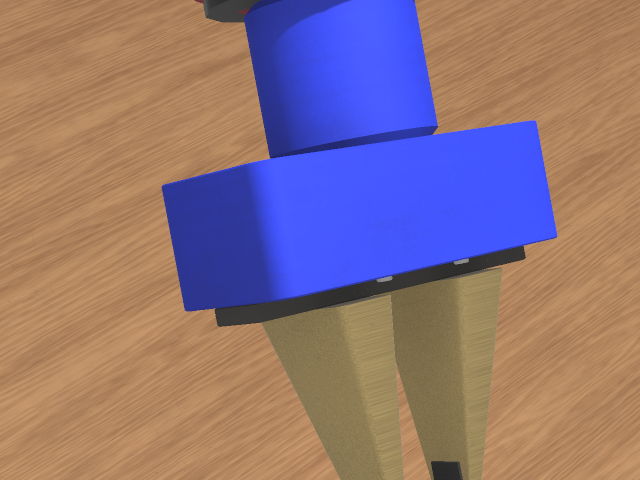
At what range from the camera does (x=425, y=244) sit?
1.429ft

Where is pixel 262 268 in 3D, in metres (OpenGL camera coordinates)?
(-0.017, -0.008, -0.406)

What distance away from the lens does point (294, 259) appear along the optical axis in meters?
0.40

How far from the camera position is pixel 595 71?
83.22 inches

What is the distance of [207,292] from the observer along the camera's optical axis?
429mm

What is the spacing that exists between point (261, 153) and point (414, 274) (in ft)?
4.64

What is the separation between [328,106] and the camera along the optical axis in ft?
1.42

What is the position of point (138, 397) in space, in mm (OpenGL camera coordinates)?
(-205, -178, -1585)

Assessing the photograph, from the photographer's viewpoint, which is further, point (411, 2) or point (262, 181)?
point (411, 2)

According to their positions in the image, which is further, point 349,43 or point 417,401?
point 417,401

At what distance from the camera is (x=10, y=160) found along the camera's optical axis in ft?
5.78

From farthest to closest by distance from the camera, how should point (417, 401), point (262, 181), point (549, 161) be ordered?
point (549, 161), point (417, 401), point (262, 181)

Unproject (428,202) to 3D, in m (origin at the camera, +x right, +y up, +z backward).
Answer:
(0.034, 0.012, -0.438)

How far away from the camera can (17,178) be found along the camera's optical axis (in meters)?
1.75

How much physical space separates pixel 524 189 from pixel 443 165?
0.122 ft

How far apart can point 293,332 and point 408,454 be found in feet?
3.93

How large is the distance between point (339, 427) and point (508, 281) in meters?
1.39

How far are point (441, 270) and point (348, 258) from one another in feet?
0.19

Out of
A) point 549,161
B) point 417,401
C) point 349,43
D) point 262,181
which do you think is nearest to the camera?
point 262,181

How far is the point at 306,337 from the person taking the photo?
0.44 meters

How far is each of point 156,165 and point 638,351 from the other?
0.66 m

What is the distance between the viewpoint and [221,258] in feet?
1.38
